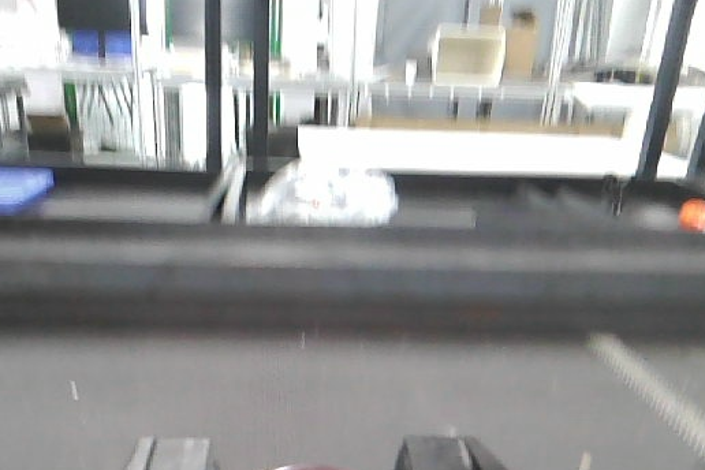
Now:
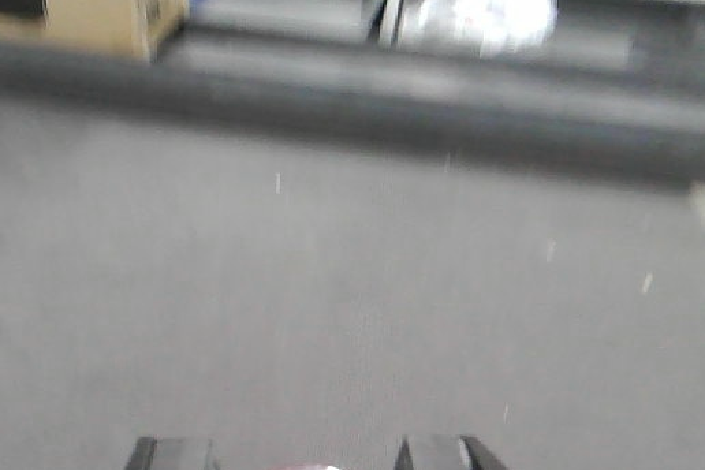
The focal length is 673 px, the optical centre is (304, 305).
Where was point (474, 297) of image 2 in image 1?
out of view
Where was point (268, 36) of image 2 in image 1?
[81, 224]
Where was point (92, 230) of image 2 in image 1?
out of view
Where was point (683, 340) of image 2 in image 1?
out of view
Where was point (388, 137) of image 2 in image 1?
[226, 316]
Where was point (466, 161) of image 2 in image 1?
[326, 335]
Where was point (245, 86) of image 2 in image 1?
[30, 273]
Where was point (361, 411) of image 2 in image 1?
out of view
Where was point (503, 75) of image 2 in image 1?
[354, 243]
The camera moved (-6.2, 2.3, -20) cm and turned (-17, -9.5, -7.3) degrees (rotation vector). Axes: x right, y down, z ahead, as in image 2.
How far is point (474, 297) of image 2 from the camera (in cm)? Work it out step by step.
Match in image 1: out of view, so can't triangulate
Estimated depth ≈ 64.0 cm
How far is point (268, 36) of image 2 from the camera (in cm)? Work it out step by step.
Match in image 1: (81, 224)
Lens distortion: small
Without the rotation = (81, 224) rotated by (17, 9.5, 7.3) degrees = (211, -8)
Parallax in x = 211 - 268 = -57 px
Pixels from centre = 211 - 304 = -93 px
Depth = (focal length · move right - pixels from centre · move ahead) / parallax = (673 · (-6.2) - (-93) · (-20)) / (-57) = (-4172.6 - 1860) / (-57) = -6032.6 / (-57) = 105.8 cm
